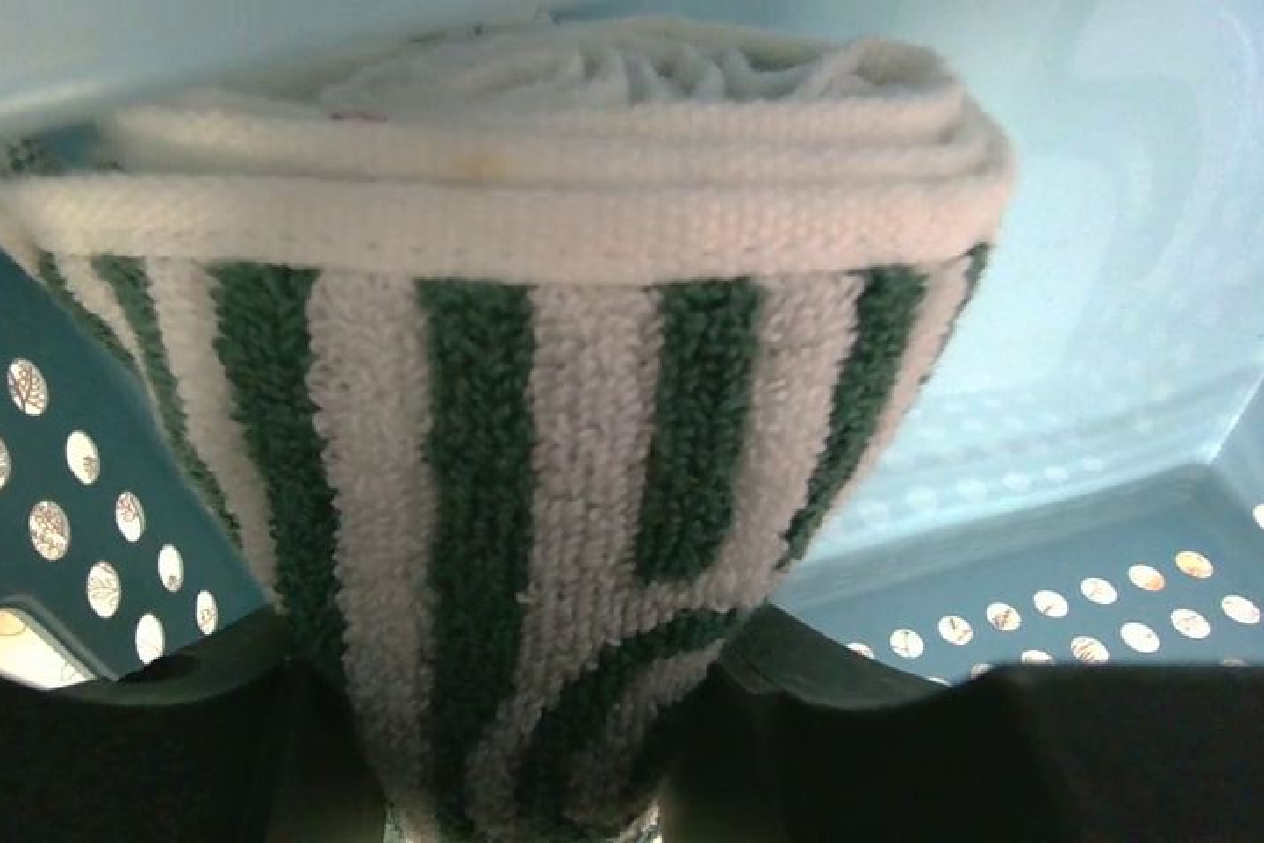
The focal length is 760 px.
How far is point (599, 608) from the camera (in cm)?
7.0
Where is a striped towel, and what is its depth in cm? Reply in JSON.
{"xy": [522, 285], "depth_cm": 5.3}
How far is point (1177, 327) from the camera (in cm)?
18.6
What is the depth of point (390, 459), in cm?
6.2
